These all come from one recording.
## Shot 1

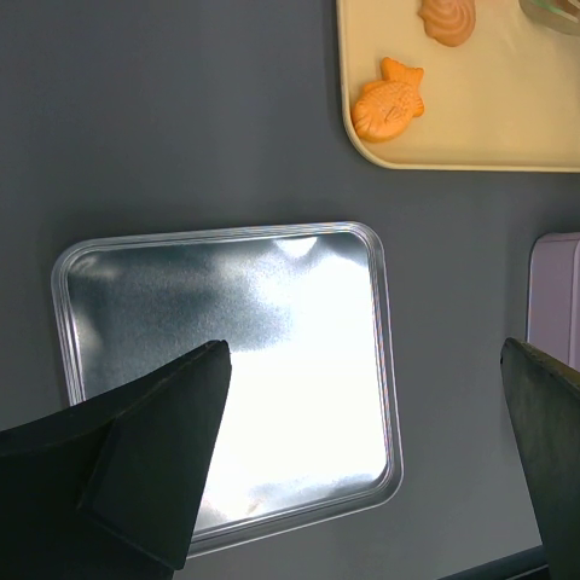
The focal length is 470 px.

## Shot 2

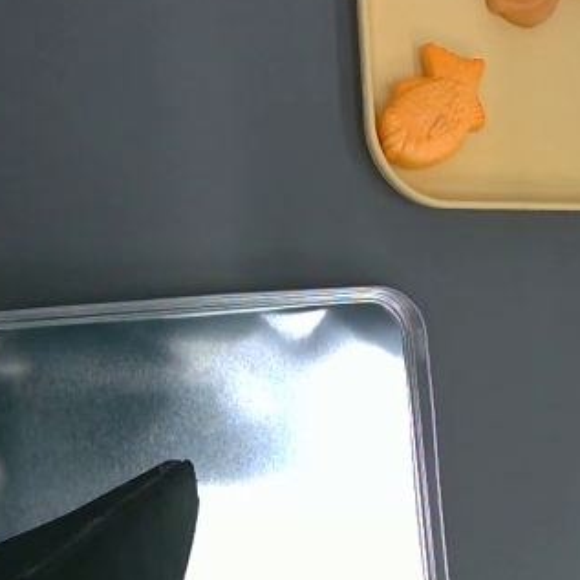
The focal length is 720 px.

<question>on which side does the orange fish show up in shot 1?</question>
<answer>right</answer>
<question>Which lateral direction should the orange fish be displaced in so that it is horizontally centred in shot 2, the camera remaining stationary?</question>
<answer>left</answer>
